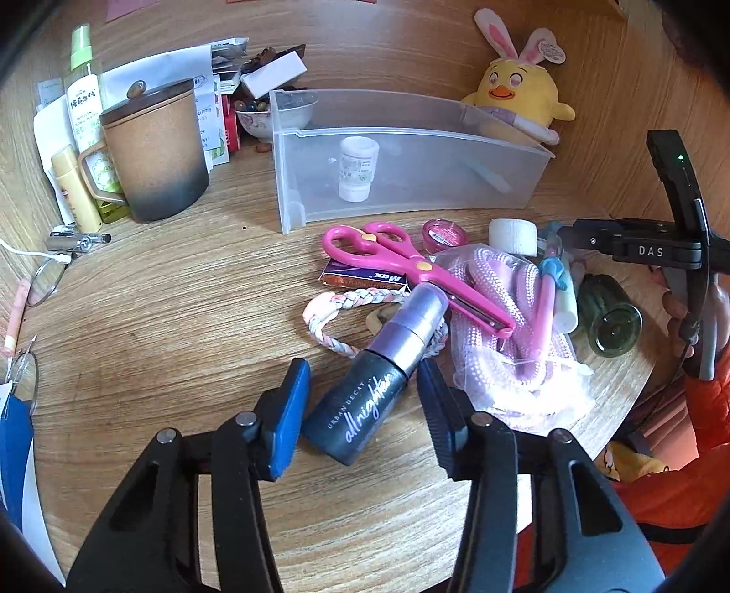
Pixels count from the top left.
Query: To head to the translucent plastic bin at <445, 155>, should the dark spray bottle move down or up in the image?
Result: up
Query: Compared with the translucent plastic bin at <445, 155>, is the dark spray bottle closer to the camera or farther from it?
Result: closer
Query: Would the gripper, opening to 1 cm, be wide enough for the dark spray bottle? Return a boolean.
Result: False
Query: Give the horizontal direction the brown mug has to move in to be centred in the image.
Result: right
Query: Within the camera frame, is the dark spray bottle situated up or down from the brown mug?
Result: down
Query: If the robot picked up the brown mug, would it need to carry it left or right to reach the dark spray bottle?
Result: right
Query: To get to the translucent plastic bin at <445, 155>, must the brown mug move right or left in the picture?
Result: right
